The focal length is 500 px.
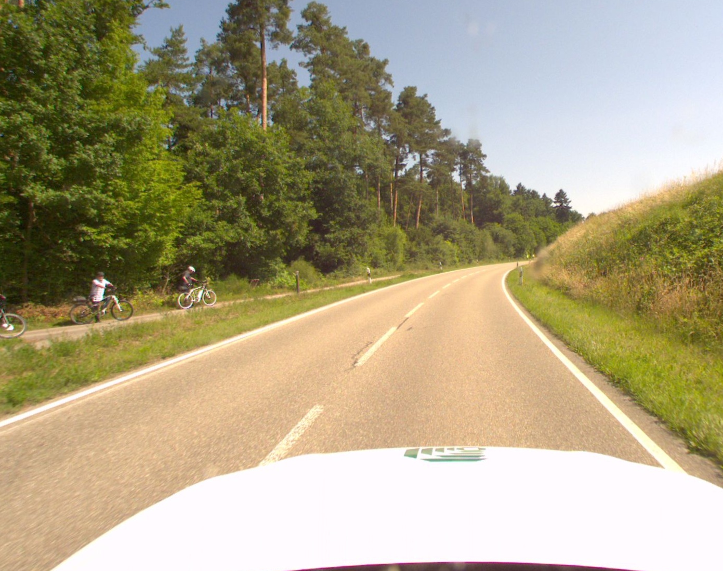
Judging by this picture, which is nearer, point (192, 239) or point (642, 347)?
point (642, 347)

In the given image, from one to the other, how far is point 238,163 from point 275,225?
4.26m

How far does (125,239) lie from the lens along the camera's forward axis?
2066 cm

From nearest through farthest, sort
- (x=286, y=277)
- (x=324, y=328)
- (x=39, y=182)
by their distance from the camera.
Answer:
1. (x=324, y=328)
2. (x=39, y=182)
3. (x=286, y=277)

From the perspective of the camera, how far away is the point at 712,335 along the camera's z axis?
731 centimetres

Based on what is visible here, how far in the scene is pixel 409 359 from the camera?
7597 millimetres

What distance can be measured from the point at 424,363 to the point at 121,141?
1640 cm

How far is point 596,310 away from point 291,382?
870cm

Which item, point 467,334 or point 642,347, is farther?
point 467,334

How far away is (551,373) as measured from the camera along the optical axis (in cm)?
622

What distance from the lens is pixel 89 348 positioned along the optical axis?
10567 mm

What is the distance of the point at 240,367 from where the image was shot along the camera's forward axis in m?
7.51

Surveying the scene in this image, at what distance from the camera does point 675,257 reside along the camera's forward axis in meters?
11.9

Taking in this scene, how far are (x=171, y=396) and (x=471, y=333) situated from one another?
18.5 feet

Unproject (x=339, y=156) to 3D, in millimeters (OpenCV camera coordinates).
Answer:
(-1581, -10653, 42114)

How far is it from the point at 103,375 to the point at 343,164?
3596 cm

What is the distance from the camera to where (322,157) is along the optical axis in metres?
40.8

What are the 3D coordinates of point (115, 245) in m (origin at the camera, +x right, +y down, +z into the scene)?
(-8.95, -1.53, 20.39)

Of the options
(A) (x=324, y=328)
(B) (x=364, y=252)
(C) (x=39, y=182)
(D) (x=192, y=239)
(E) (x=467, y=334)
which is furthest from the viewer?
(B) (x=364, y=252)

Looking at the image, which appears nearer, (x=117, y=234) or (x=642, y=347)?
(x=642, y=347)

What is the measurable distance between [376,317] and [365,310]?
1.76 meters

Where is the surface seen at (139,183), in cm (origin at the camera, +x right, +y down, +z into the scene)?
(-978, -460, 2439)

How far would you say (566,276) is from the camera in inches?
777
